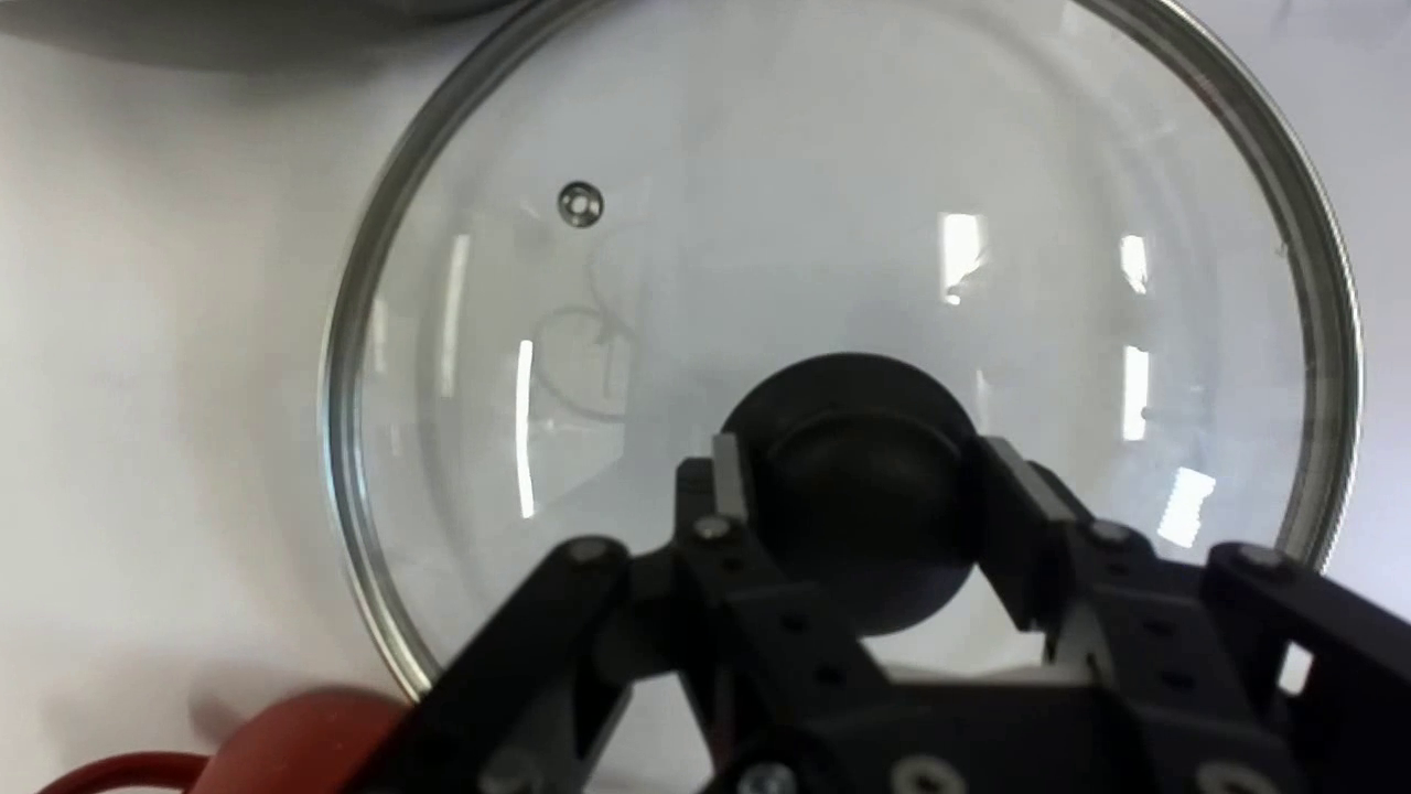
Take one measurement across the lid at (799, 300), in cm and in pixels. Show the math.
Actual span ≈ 24.5 cm
Edge pixels: (327, 367), (1334, 225)
Span in the image = √((1334 − 327)² + (367 − 225)²) = 1017 px
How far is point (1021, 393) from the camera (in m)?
0.229
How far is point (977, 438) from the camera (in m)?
0.161
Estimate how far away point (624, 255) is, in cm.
21.8
